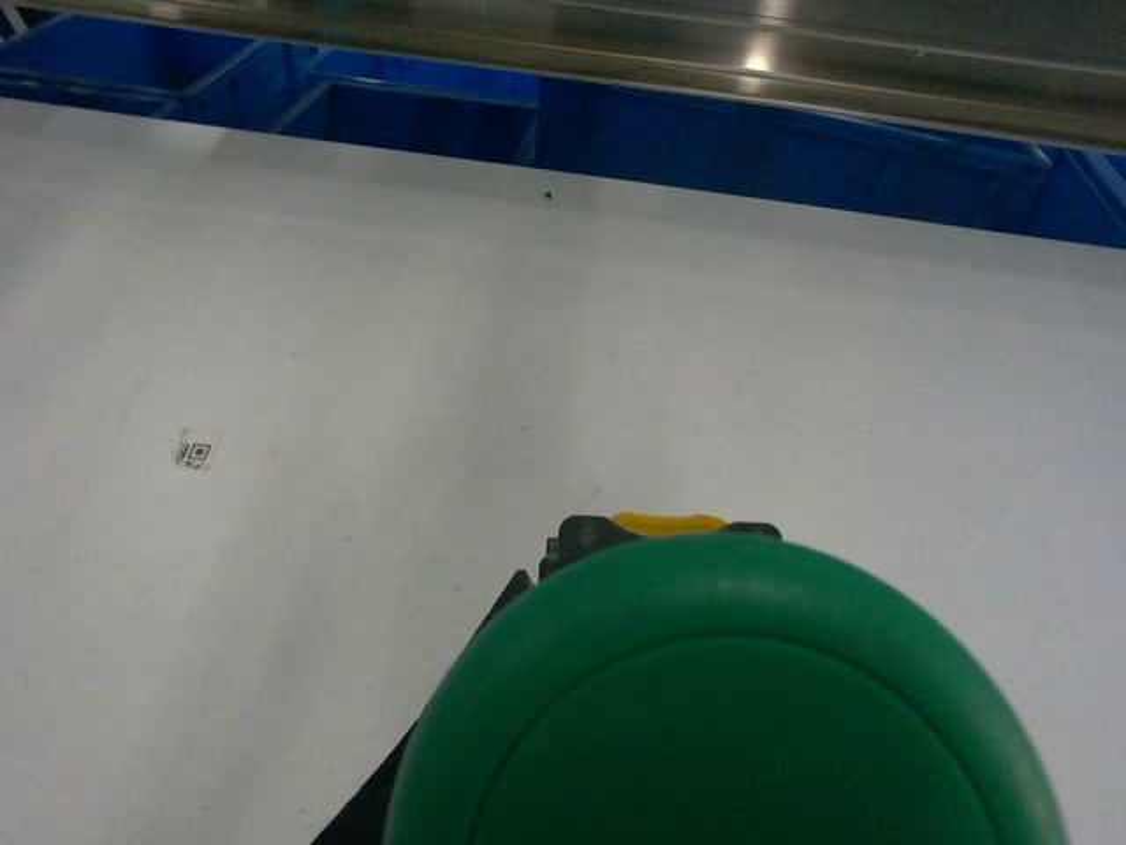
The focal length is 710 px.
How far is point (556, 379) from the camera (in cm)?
33.3
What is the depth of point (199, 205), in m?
0.391
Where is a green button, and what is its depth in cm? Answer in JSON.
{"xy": [722, 705], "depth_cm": 6.3}
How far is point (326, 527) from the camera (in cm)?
28.1
